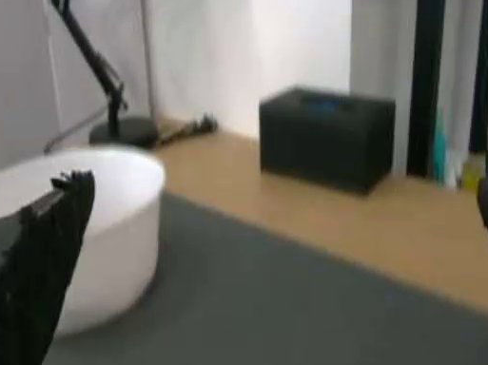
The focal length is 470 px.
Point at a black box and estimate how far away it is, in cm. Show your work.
Position in the image: (322, 137)
Edge pixels: (260, 129), (393, 149)
Size in pixels = √((393 − 260)² + (149 − 129)²) = 134 px
True size ≈ 22.7 cm
Distance from the camera = focal length × true size ÷ size in pixels = 470 × 22.7 ÷ 134 = 79.6 cm
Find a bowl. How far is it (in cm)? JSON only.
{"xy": [119, 256], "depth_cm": 48.3}
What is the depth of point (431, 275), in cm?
56.1
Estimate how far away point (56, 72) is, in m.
1.340
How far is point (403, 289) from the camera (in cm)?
54.1
